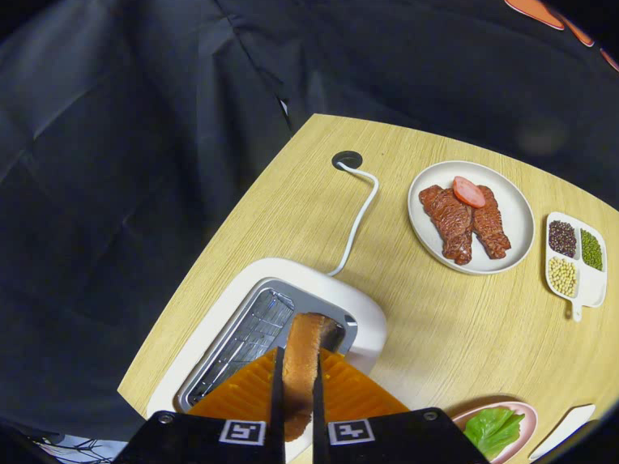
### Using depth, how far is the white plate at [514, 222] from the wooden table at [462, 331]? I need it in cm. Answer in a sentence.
Going straight from the white plate at [514, 222] to the wooden table at [462, 331] covers 20.8 cm.

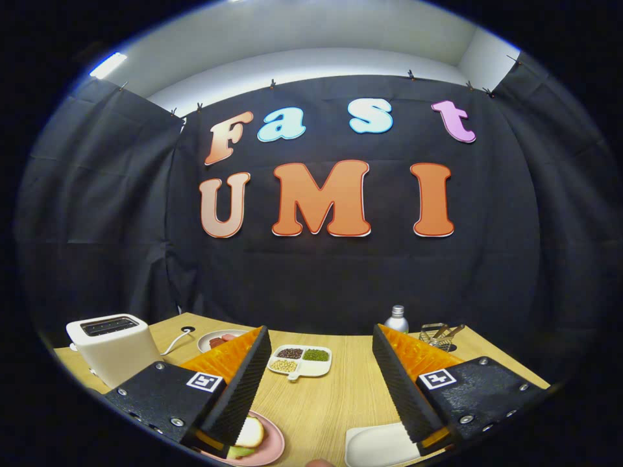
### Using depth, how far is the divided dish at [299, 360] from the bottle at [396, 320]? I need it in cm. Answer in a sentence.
Going straight from the divided dish at [299, 360] to the bottle at [396, 320] covers 26.6 cm.

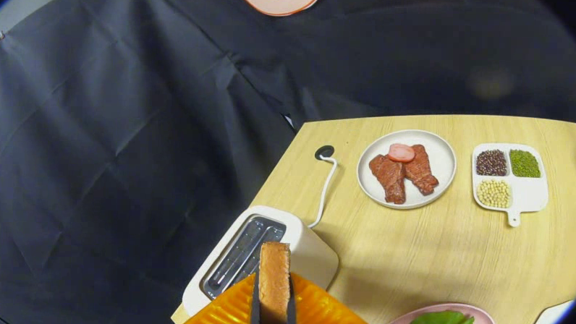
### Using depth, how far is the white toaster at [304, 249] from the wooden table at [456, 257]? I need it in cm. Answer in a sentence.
Going straight from the white toaster at [304, 249] to the wooden table at [456, 257] covers 23.8 cm.

